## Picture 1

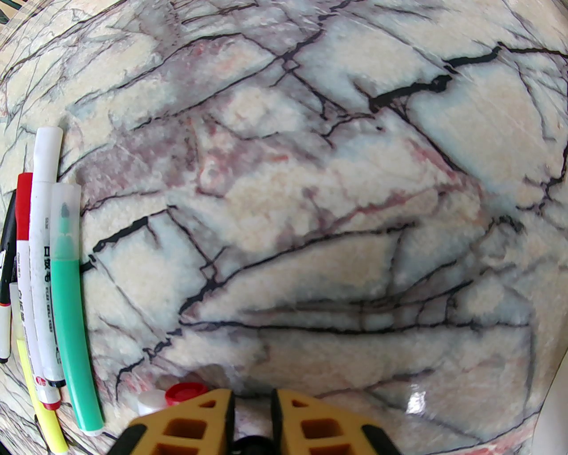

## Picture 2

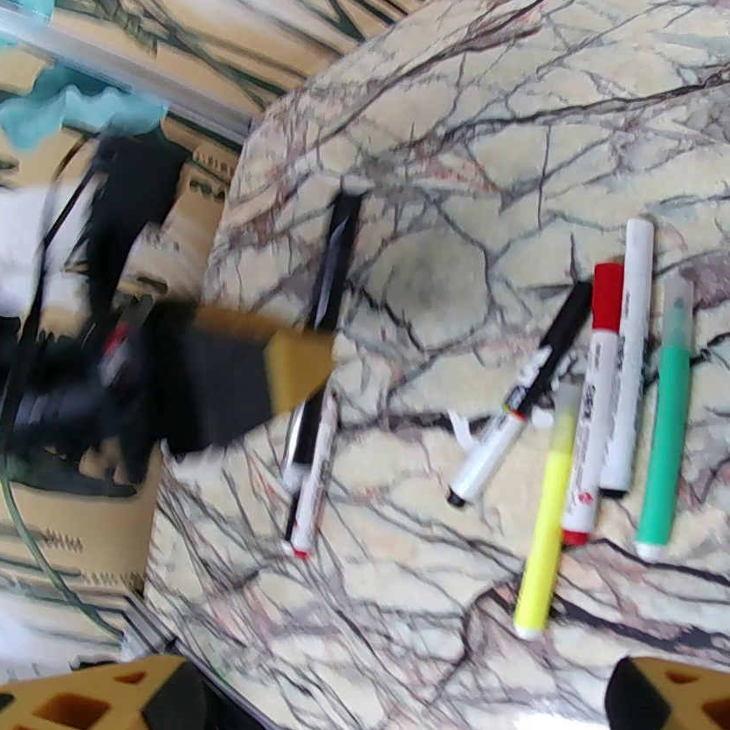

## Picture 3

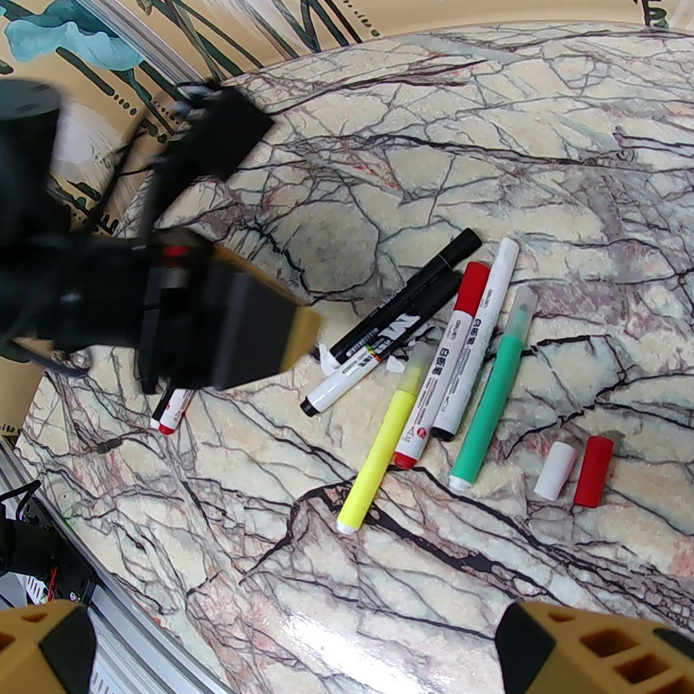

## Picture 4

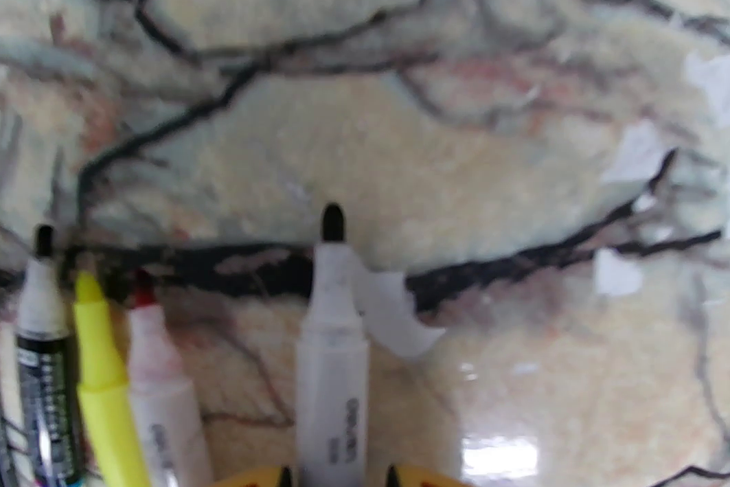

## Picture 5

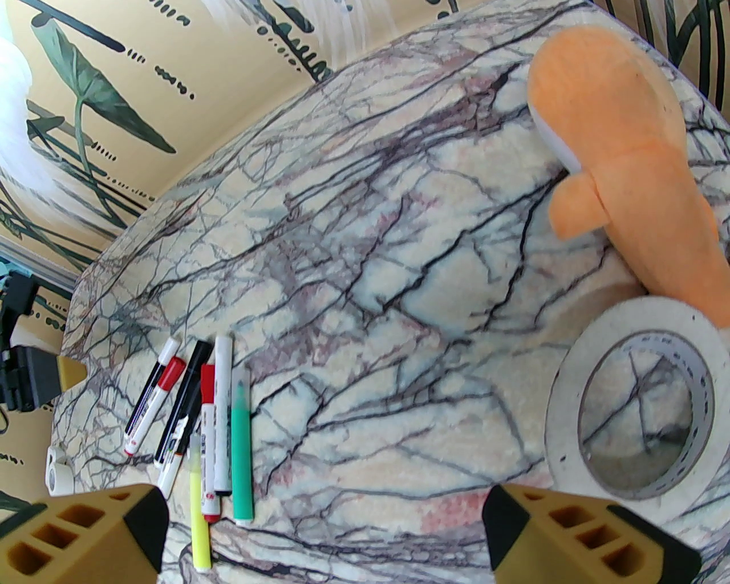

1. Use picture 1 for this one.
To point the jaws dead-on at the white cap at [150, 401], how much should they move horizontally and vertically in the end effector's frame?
left: 4.3 cm; down: 1.9 cm
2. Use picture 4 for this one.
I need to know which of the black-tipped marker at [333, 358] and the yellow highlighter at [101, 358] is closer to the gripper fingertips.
the black-tipped marker
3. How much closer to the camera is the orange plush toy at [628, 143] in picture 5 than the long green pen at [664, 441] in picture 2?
11.5 cm
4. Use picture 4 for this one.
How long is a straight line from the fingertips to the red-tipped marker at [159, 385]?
approx. 3.8 cm
